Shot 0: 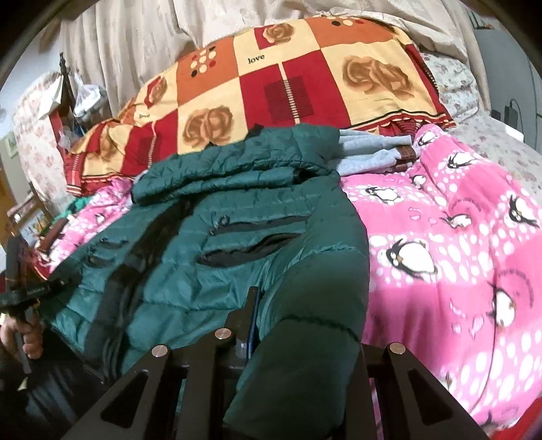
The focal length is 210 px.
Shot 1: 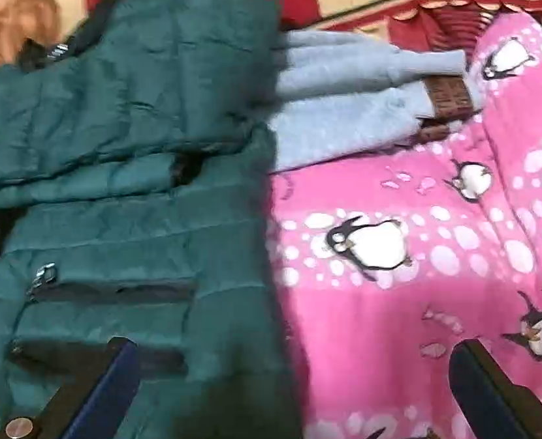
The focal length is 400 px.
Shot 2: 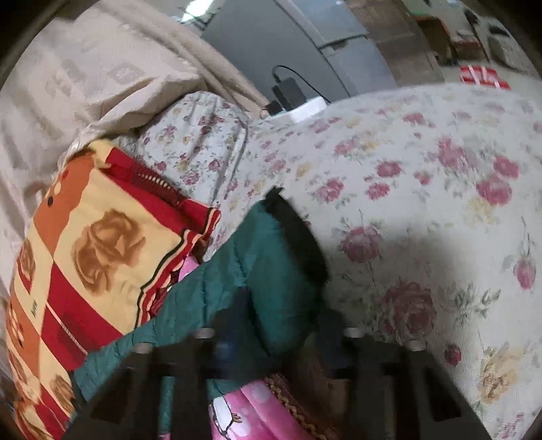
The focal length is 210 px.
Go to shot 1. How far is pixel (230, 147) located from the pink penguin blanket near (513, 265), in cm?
about 21.7 cm
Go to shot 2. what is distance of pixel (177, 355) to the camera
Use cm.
about 6.3 cm
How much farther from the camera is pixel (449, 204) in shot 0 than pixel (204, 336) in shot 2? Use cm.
14.4 cm
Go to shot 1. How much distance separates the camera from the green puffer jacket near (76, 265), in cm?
about 23.0 cm
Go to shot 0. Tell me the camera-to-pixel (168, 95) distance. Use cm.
about 60.0 cm
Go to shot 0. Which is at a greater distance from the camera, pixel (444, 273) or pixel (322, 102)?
pixel (322, 102)
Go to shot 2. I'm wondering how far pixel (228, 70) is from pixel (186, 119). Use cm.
about 19.7 cm
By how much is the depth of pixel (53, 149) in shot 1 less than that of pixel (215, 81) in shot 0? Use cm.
24.3 cm
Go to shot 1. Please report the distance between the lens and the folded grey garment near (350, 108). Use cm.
about 33.4 cm
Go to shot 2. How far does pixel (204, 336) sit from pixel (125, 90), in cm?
about 55.2 cm
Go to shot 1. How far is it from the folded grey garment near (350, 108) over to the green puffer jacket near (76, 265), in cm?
about 25.0 cm
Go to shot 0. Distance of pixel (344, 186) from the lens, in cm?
about 32.2 cm
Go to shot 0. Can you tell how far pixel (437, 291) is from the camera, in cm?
about 13.5 cm
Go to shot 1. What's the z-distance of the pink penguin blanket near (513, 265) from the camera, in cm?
about 21.8 cm
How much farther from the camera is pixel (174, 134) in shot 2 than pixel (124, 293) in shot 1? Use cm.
9.7 cm
